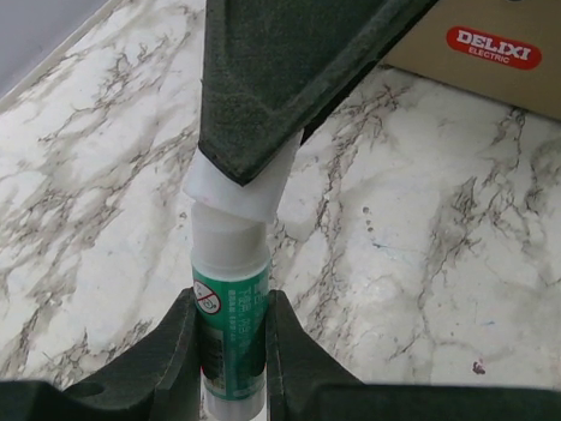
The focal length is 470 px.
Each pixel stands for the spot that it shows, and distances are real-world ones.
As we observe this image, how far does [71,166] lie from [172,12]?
25.0 cm

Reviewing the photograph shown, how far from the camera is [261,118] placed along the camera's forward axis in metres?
0.084

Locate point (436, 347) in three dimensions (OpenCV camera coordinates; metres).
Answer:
(0.117, 0.103, 0.351)

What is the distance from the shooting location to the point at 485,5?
1.276ft

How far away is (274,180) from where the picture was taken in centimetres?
9.4

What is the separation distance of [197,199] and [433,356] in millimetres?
305

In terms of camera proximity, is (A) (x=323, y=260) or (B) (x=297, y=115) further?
(A) (x=323, y=260)

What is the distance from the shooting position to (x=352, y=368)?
0.349 metres

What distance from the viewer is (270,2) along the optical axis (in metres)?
0.083

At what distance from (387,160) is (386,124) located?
0.044 m

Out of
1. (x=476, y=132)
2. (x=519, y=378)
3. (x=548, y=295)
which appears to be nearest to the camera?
(x=519, y=378)

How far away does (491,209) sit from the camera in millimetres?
409

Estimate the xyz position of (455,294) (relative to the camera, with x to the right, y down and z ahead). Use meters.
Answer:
(0.138, 0.066, 0.372)

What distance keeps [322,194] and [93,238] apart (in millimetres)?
219

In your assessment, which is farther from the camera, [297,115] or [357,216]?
[357,216]

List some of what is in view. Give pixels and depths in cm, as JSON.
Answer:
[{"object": "green-and-white glue stick", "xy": [228, 322], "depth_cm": 11.7}, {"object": "cap", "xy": [238, 196], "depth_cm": 9.2}]

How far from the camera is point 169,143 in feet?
1.602

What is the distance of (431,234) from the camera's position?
0.402m
